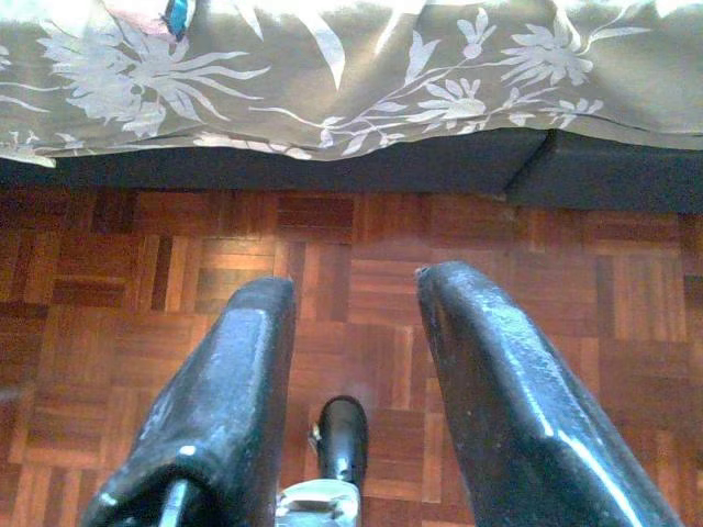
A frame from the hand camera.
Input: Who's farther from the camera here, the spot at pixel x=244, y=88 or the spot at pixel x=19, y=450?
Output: The spot at pixel x=19, y=450.
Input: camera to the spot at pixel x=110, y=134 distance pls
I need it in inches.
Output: 21.4 inches.
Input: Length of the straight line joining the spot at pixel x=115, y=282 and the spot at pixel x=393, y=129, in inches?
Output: 21.9 inches.
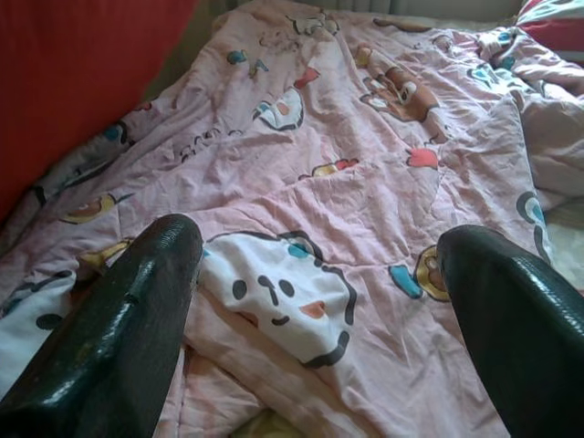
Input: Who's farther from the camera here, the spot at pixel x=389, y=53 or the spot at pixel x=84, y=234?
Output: The spot at pixel x=389, y=53.
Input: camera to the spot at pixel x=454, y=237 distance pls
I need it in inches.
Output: 3.8 inches.
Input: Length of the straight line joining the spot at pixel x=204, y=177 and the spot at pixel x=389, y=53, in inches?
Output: 28.5 inches.
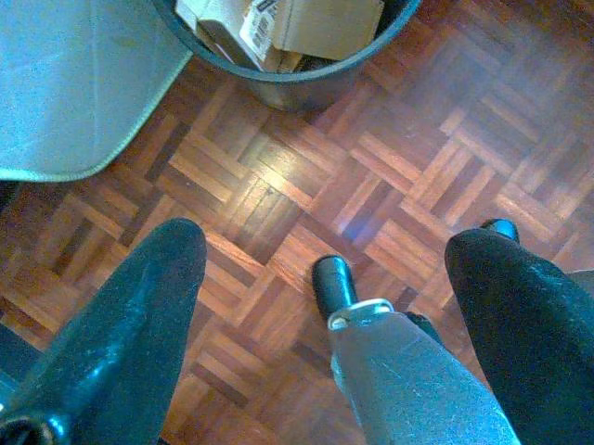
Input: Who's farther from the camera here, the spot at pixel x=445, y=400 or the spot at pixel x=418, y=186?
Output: The spot at pixel x=418, y=186.
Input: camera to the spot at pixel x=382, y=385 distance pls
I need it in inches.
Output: 7.5 inches.
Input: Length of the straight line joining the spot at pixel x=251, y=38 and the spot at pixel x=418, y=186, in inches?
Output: 14.0 inches.
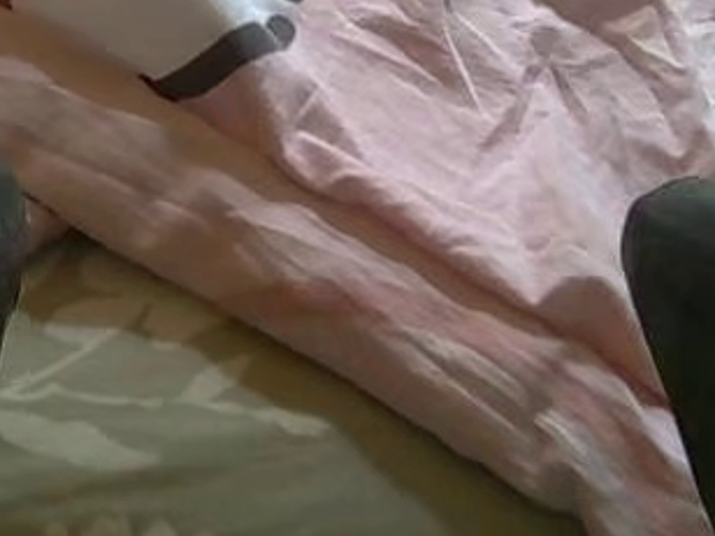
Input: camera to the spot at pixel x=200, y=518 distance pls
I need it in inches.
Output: 10.2 inches.
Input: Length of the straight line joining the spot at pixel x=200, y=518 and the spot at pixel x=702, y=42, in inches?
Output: 9.8 inches.
